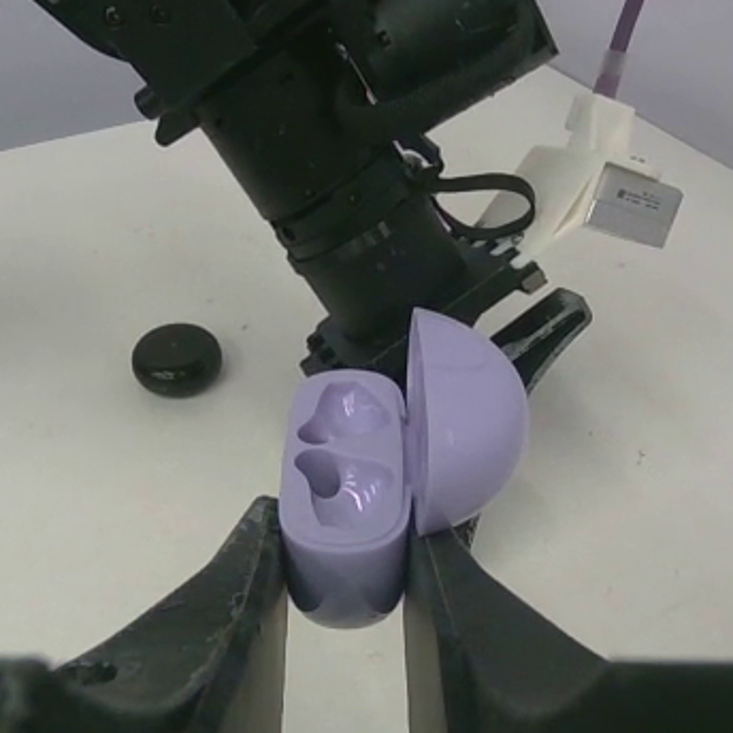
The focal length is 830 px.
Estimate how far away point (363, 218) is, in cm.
29.2
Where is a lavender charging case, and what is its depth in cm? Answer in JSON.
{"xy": [380, 459], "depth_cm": 13.2}
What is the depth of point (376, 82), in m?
0.27
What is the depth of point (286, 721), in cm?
32.5
